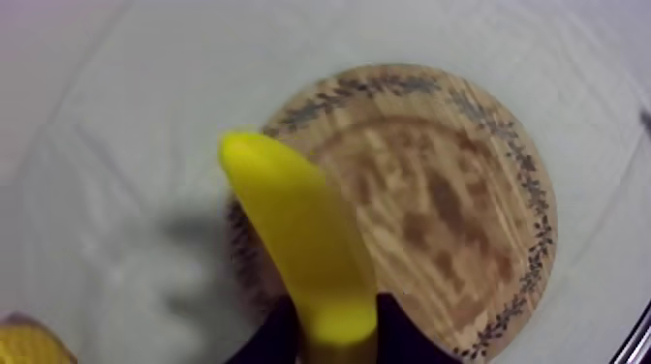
* **camera-to-spot at column 94, row 100 distance:** 374 millimetres.
* **distance from the spot at column 202, row 298 to the bare board located at column 456, row 213:** 273 millimetres.
* **the spot at column 578, row 311 to the spot at column 509, row 332 straight line:** 93 millimetres.
* **the bare board located at column 456, row 213 depth (from camera):** 346 millimetres.
* **the spot at column 94, row 100 to the spot at column 165, row 149 straight line:** 122 millimetres.
* **dist the spot at column 150, row 130 to the spot at column 254, row 83:** 124 millimetres.
* **sensor-to-spot at column 150, row 130 distance:** 369 millimetres.
* **sensor-to-spot at column 202, row 298 distance:** 369 millimetres.
